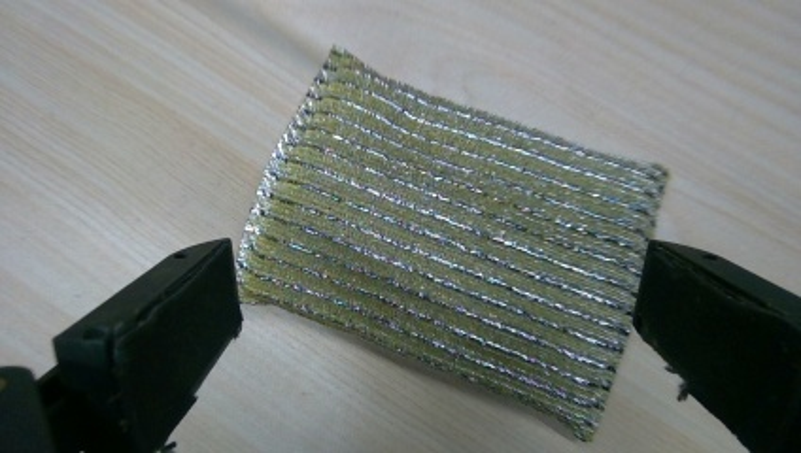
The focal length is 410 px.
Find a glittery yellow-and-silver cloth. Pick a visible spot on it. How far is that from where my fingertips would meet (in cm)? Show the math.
Where the fingertips would meet: at (432, 250), depth ~ 11.2 cm
Glittery yellow-and-silver cloth: at (448, 231), depth ~ 14.5 cm
Forward = object depth - fingertip depth = 14.5 - 11.2 = 3.3 cm
Right of the fingertips ~ 0.8 cm
Down from the fingertips ~ -0.5 cm
Total distance = sqrt(forward**2 + right**2 + down**2) = sqrt(3.3**2 + 0.8**2 + (-0.5)**2) = 3.4 cm
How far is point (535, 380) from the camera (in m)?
0.136
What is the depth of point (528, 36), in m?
0.157
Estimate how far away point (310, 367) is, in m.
0.141
